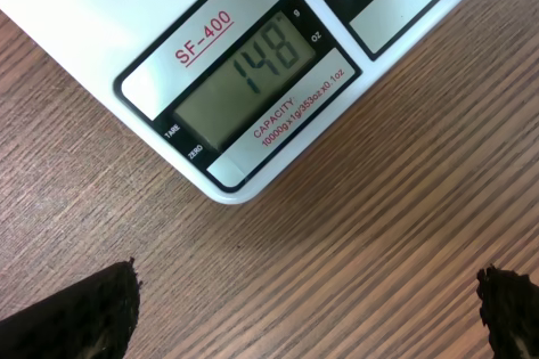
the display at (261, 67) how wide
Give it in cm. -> 1.9 cm
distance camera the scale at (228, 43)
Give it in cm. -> 12.5 cm
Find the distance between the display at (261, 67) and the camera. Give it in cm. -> 13.0 cm
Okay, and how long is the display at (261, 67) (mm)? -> 50 mm
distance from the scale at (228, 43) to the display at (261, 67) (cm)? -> 1.3 cm
